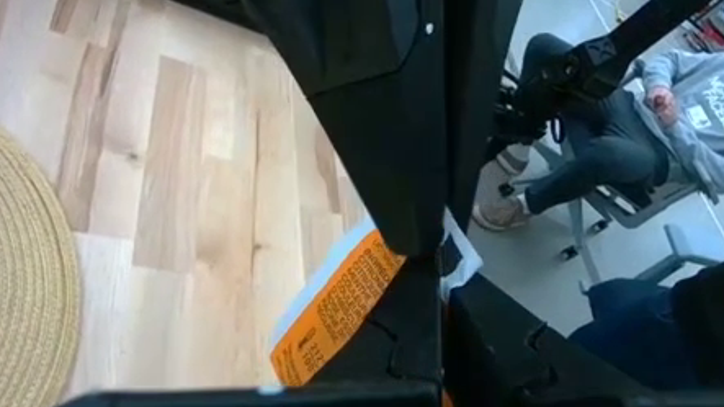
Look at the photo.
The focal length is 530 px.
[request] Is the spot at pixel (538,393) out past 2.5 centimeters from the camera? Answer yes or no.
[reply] yes
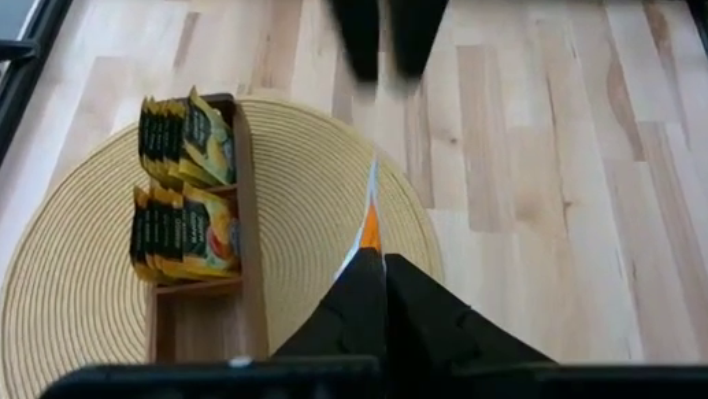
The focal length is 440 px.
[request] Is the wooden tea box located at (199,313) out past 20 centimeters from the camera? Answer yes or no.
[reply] yes
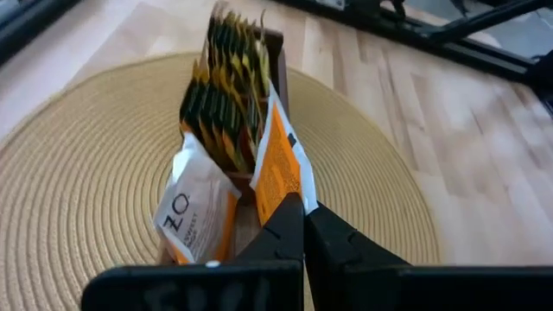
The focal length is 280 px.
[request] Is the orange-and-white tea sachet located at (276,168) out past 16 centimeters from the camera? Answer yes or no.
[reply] no
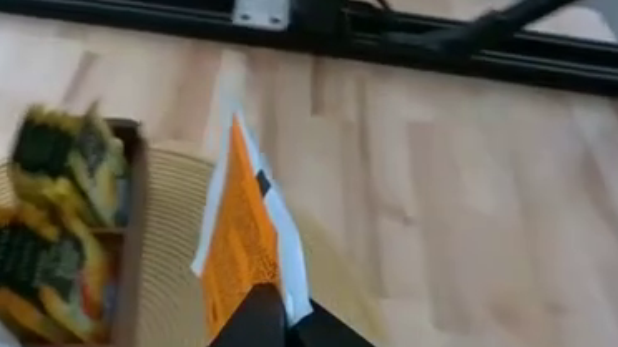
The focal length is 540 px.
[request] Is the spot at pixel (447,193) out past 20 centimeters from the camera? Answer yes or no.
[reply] yes
